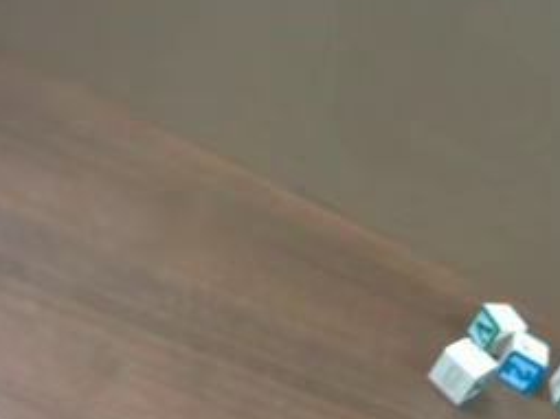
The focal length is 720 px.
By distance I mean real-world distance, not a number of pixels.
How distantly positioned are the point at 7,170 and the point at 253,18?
0.224 meters

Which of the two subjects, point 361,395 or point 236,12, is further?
point 236,12

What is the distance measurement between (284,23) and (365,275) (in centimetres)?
21.8

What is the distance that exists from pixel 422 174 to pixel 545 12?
17.1cm

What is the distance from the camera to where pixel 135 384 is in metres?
0.397

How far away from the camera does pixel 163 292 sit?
471mm

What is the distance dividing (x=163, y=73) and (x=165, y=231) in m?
0.180

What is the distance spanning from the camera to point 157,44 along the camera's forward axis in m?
0.639

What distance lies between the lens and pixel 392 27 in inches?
22.73

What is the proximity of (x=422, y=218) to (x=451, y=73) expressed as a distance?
135mm

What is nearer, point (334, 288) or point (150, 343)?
point (150, 343)

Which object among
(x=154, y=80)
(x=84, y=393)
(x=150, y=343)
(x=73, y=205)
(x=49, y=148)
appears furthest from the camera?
(x=154, y=80)

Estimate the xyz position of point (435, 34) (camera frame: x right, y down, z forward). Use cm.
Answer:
(12.6, -14.2, 56.9)

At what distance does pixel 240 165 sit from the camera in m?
0.659

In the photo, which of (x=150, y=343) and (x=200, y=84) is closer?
(x=150, y=343)

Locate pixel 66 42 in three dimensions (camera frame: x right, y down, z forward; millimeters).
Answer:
(-178, -143, 660)

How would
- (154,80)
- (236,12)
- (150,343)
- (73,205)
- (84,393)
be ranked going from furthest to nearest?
(154,80) → (236,12) → (73,205) → (150,343) → (84,393)

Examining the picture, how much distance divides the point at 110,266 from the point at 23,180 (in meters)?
0.095

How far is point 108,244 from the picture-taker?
493mm

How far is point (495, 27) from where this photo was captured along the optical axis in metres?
0.553

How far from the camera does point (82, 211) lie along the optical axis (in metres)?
0.512

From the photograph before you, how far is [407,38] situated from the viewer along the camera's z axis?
578mm

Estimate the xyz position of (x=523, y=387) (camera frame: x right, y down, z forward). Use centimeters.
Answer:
(18.5, 13.6, 51.8)
